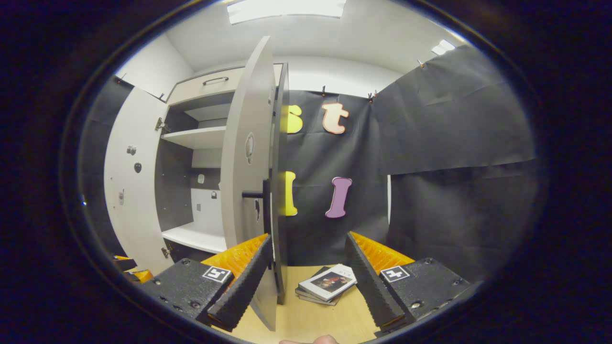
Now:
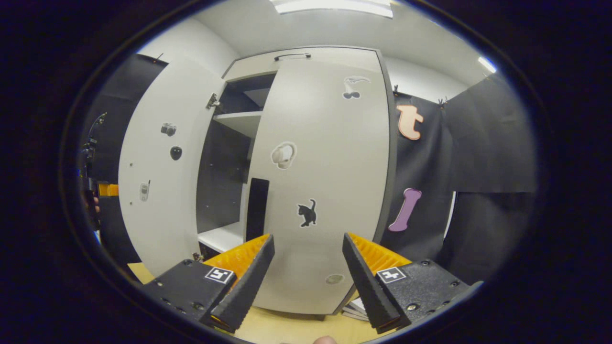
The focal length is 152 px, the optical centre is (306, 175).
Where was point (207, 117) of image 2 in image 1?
[156, 137]
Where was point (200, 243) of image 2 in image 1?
[165, 240]
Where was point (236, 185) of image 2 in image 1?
[185, 190]
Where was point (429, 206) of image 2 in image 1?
[364, 191]
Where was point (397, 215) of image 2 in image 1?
[330, 203]
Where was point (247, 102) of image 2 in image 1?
[189, 119]
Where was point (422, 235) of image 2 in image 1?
[364, 219]
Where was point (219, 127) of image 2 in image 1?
[166, 144]
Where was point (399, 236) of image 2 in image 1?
[339, 221]
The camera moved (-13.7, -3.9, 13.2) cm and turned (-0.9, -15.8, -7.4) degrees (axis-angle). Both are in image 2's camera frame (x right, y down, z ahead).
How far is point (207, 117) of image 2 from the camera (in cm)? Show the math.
In image 1: (156, 137)
Lens distortion: too large to triangulate
Depth by eye: about 39.5 cm
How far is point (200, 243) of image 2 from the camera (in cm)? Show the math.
In image 1: (165, 240)
Lens distortion: too large to triangulate
Depth by eye: about 38.7 cm
